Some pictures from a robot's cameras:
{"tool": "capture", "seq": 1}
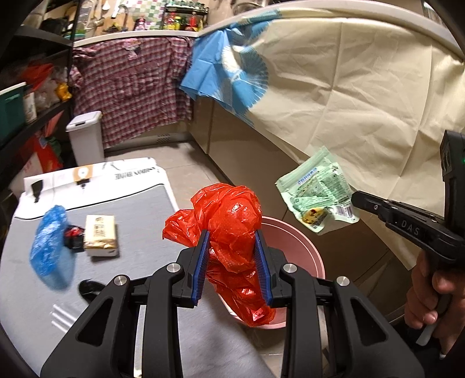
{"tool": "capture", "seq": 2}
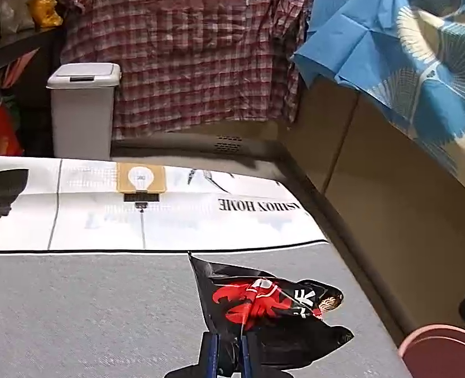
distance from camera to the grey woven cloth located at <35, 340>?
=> I'd say 20.7 centimeters.
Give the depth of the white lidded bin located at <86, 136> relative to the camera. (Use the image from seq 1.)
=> Somewhere near 67.4 centimeters.
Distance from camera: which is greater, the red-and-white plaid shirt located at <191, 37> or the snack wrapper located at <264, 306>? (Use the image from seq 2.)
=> The red-and-white plaid shirt is more distant.
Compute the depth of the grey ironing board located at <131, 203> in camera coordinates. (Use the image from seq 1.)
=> I'd say 31.6 centimeters.
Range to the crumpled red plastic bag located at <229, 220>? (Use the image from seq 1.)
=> 11.4 centimeters or so.
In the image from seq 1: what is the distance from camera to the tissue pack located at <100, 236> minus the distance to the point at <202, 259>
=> About 12.6 centimeters further away.
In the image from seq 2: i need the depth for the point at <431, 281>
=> Maybe 58.0 centimeters.
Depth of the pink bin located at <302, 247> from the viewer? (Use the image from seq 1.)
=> Close to 37.0 centimeters.
